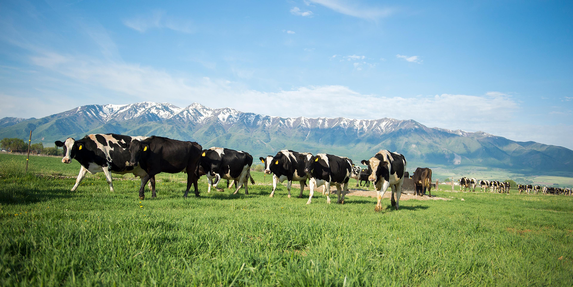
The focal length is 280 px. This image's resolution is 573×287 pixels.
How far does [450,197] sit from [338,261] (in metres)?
23.6

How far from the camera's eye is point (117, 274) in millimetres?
3223

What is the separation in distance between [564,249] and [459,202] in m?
13.8

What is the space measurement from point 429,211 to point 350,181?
43162mm

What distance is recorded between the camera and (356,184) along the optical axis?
42.8 m

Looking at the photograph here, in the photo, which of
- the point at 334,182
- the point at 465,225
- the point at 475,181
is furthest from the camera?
the point at 475,181

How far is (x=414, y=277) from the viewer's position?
393 centimetres

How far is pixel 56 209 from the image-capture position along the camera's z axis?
724 centimetres

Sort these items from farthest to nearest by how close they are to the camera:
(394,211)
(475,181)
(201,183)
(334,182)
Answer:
(475,181) → (201,183) → (334,182) → (394,211)

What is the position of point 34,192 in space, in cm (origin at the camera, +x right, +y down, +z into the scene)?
(-865, 169, 964)

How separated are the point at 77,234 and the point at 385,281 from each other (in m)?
4.56

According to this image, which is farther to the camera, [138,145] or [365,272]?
[138,145]

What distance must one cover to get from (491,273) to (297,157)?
1318cm

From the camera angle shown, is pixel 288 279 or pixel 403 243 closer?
pixel 288 279

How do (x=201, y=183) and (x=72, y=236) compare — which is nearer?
(x=72, y=236)

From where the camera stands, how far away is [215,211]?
844 centimetres

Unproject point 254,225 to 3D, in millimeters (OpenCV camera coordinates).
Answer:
(-679, 1750, 6008)

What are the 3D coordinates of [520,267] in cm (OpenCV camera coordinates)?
(387, 206, 465)

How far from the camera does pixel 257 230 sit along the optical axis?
562 centimetres

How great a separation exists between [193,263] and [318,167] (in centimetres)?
1090

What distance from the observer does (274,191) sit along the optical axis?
17203 mm

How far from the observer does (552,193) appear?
52.6 metres

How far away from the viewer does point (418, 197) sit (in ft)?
73.3
